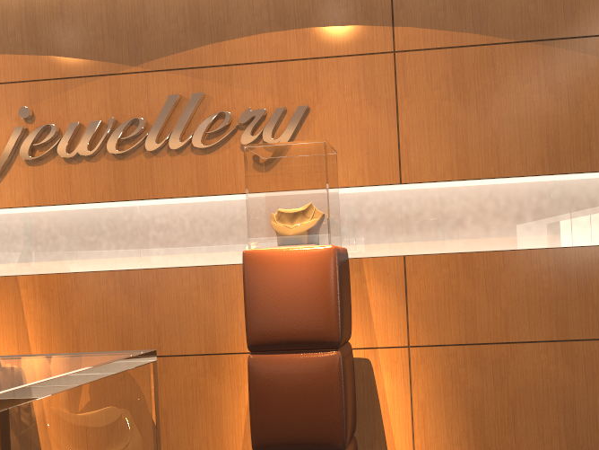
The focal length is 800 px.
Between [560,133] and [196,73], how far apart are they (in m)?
2.10

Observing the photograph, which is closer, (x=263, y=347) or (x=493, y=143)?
(x=263, y=347)

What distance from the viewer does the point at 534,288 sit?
4321mm

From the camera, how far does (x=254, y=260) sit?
12.4 ft

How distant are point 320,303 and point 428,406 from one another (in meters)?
1.13

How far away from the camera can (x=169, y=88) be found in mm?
4755

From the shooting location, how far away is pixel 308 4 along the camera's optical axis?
4634 millimetres

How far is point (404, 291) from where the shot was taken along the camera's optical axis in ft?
14.6

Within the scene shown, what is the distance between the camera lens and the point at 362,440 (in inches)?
175

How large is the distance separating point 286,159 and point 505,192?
4.40 ft

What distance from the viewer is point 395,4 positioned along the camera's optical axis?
14.9ft

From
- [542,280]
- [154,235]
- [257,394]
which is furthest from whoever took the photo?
[154,235]

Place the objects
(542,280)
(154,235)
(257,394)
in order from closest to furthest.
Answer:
1. (257,394)
2. (542,280)
3. (154,235)

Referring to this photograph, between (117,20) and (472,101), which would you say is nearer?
(472,101)

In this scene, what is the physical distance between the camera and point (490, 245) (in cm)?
438

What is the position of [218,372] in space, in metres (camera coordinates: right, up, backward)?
(-0.47, -0.85, -4.61)

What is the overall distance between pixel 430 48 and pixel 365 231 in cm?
109

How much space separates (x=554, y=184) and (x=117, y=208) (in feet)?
8.28

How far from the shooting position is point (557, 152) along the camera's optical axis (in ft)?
14.2

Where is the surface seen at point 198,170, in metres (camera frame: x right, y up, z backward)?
(-0.58, 0.32, -4.70)

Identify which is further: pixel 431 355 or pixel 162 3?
pixel 162 3

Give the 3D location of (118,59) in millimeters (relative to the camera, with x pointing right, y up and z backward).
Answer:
(-1056, 964, -4815)

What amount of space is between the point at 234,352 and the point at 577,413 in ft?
6.44
